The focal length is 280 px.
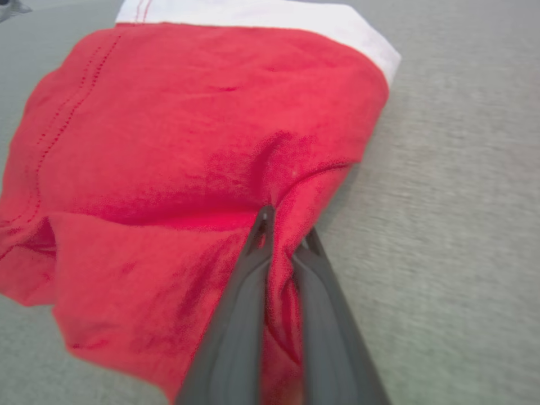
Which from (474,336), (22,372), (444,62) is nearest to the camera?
(474,336)

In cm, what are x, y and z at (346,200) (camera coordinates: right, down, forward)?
(3.3, -0.1, 11.8)

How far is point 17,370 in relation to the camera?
0.373ft

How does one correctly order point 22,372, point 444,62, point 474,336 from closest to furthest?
point 474,336, point 22,372, point 444,62

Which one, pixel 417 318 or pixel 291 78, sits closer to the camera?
pixel 417 318

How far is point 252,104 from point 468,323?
11.3 centimetres

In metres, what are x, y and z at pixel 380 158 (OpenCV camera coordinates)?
(0.052, -0.021, 0.126)

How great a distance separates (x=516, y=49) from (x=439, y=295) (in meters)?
0.175

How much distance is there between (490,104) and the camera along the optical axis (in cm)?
13.3

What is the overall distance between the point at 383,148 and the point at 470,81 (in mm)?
74

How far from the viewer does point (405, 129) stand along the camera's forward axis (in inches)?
5.24

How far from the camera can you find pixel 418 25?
191 millimetres

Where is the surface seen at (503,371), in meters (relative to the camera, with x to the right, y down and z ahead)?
(0.072, 0.053, 0.079)

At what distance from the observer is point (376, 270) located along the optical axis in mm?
101

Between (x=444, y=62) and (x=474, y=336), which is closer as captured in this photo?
(x=474, y=336)

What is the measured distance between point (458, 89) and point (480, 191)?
69 mm

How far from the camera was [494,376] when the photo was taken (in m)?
0.079

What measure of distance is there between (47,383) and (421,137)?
0.191m

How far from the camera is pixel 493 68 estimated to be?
149 mm

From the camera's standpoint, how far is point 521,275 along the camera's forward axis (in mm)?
90

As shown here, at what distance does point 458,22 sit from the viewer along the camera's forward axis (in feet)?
0.613

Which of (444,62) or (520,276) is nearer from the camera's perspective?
(520,276)

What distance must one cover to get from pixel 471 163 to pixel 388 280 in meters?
0.068
